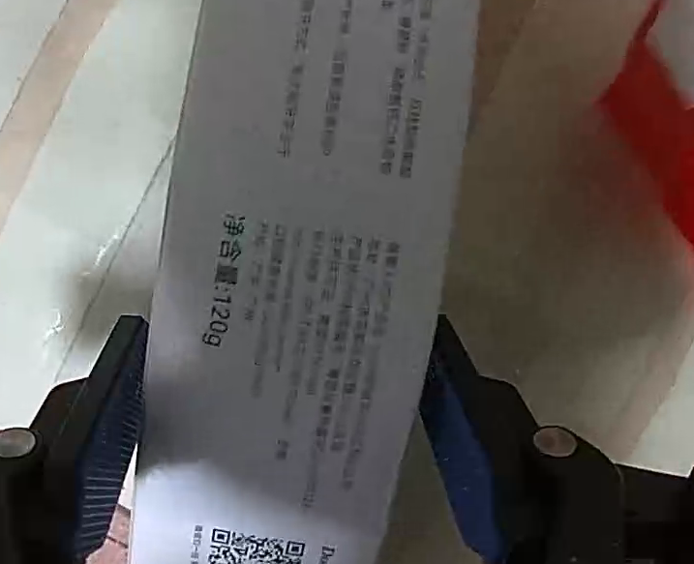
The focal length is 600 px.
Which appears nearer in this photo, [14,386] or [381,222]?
[381,222]

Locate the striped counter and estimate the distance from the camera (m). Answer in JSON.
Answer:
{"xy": [45, 56], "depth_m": 0.121}

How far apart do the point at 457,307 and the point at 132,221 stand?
7.8cm

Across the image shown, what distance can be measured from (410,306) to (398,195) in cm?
1.8

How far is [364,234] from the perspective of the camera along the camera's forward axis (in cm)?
9.6

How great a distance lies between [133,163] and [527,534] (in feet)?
0.362

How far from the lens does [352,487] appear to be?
10.1cm

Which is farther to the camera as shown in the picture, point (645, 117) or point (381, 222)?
point (645, 117)

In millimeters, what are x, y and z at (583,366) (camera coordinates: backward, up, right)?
(-143, -23, 60)

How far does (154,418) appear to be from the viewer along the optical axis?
99mm

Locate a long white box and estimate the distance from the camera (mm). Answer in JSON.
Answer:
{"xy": [333, 56], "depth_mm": 91}

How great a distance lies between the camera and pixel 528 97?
0.431ft

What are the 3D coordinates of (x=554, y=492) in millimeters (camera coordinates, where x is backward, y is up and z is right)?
(-71, -28, 27)

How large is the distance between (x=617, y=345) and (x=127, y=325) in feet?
0.387

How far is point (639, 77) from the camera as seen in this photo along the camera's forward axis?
0.429 ft

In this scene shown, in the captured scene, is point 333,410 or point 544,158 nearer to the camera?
point 333,410

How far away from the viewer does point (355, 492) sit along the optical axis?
0.333 ft

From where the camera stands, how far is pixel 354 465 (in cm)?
10.1

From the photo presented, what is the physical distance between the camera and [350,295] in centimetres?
9.7
